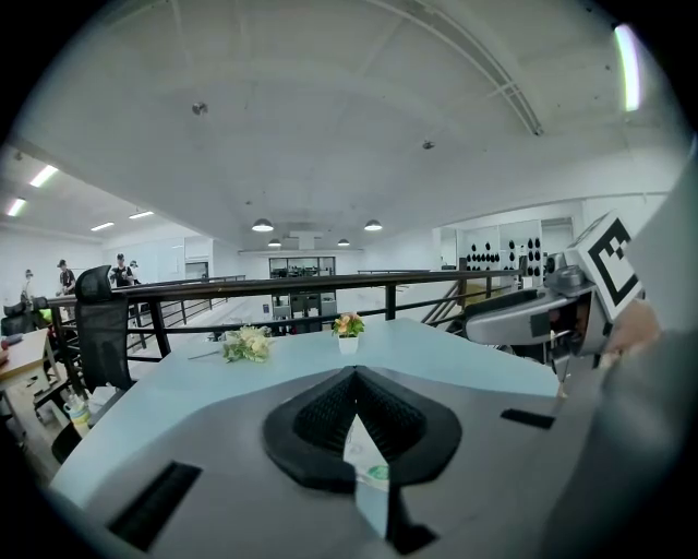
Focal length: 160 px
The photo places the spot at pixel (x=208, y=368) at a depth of 0.39 metres.
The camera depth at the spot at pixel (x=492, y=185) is 2.23 metres.
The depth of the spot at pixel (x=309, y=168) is 3.17 metres.
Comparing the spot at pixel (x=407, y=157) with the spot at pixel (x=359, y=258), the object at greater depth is the spot at pixel (x=359, y=258).
